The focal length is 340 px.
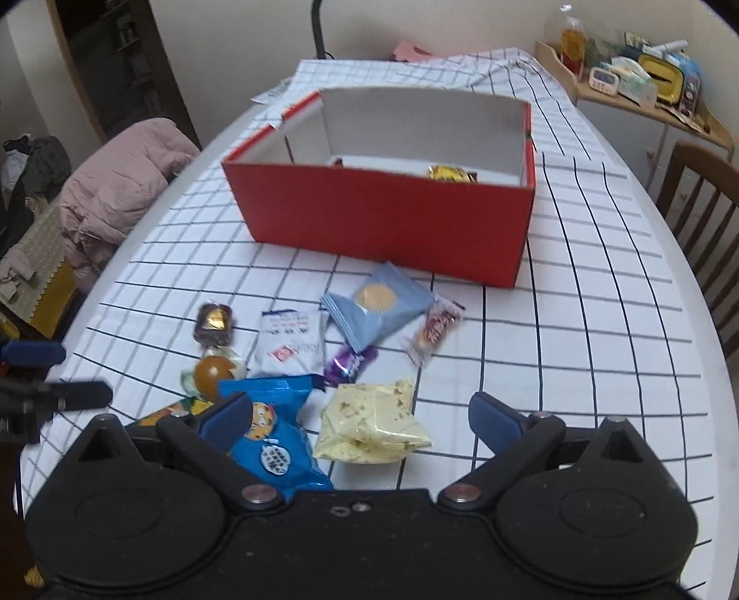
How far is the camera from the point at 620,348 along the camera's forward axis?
238 mm

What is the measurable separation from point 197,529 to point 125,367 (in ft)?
1.103

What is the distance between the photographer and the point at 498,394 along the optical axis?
0.776ft

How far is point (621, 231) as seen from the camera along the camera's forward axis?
1.043ft

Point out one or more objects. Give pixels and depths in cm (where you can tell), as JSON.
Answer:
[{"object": "white packet", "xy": [291, 342], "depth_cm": 26.8}, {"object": "red box", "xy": [393, 217], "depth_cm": 27.2}, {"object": "cluttered side shelf", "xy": [642, 83]}, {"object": "light blue packet", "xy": [379, 305], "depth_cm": 27.6}, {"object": "pale yellow packet", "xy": [374, 423], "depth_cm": 18.4}, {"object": "blue bag", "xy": [273, 439], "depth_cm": 20.5}]

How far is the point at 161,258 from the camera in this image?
39.4 cm

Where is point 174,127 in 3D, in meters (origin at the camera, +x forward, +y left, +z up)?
(0.932, 0.654, 0.652)

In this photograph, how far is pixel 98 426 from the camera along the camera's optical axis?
0.069 m

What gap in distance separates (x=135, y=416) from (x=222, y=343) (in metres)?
0.115

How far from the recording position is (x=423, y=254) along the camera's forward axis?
0.296 metres

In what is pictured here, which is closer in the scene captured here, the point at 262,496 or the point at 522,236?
the point at 262,496

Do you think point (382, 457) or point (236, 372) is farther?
point (236, 372)

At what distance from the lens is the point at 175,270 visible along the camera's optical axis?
1.226 ft

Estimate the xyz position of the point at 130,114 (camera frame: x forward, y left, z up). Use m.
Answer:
(2.505, 2.416, 2.089)

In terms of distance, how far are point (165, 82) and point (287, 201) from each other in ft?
9.422

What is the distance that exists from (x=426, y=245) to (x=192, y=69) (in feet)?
4.152

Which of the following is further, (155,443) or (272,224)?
(272,224)

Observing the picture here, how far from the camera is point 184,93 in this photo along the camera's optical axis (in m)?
1.006
